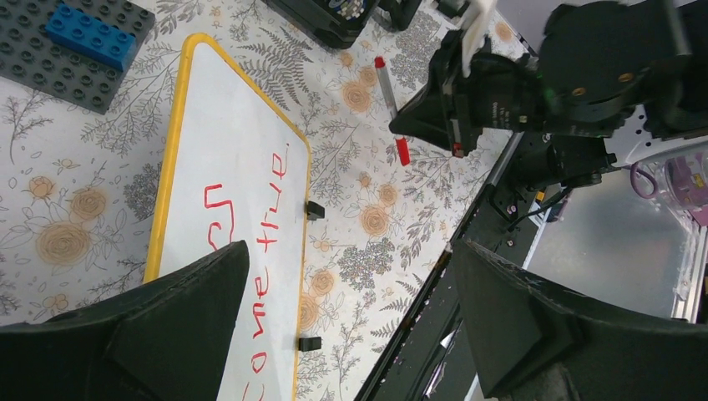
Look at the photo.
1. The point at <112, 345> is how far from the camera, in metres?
0.067m
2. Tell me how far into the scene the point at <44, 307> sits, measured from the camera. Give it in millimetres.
310mm
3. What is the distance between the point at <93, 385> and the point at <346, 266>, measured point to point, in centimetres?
37.9cm
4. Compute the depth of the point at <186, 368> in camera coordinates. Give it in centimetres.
9.6cm
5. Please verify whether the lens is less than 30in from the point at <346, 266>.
Yes
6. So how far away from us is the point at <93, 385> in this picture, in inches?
2.6in
